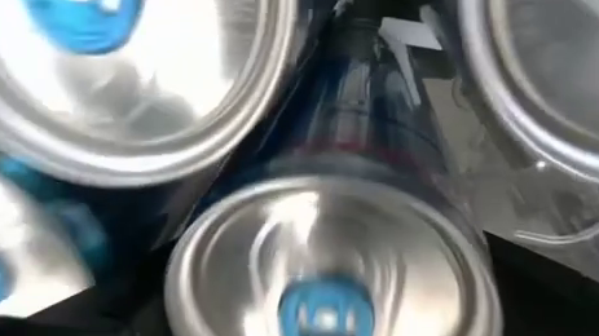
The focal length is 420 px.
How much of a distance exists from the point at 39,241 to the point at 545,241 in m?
0.22

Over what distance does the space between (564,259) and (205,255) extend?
0.696 ft

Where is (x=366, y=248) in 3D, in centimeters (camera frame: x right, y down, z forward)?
(1.0, 1.2, 6.1)

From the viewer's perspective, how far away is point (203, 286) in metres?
0.07

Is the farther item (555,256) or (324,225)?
(555,256)

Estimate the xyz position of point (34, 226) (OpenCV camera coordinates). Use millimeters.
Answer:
(-42, 9, 65)

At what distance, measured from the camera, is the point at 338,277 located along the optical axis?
0.06 metres

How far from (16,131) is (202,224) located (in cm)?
2.8

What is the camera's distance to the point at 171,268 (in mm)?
64

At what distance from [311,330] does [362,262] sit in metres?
0.01

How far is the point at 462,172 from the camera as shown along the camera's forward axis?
0.652ft

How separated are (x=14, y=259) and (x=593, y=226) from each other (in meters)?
0.23

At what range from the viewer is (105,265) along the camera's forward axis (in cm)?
7.4

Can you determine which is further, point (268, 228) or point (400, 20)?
point (400, 20)

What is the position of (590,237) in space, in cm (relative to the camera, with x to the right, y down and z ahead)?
(14.3, 3.4, 20.4)

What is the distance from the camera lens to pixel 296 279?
63mm

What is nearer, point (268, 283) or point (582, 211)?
point (268, 283)

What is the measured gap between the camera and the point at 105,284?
0.228 feet

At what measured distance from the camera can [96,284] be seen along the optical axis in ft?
0.23

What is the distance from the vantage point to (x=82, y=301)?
6.4cm
